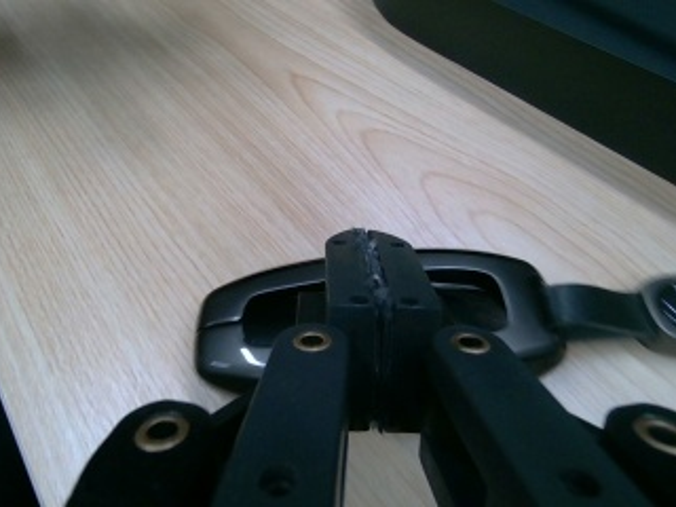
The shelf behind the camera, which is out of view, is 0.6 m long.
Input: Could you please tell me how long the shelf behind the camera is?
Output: The shelf behind the camera is 0.6 m long.
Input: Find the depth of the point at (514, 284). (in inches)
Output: around 3.7 in
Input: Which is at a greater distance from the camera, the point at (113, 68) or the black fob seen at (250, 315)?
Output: the point at (113, 68)
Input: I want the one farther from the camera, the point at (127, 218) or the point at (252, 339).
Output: the point at (127, 218)
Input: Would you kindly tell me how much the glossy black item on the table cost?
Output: Sorry, the photo can't show its price.
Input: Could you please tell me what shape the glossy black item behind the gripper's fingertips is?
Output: A rounded oblong
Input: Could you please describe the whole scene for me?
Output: A black robotic gripper with brass-coloured rings at its joints reaches in from the bottom of the view, its fingertips together. Just behind them, a glossy black item with a dark strap on its right lies on a pale surface with a wood-grain pattern. Part of a large dark object is visible in the upper right corner.
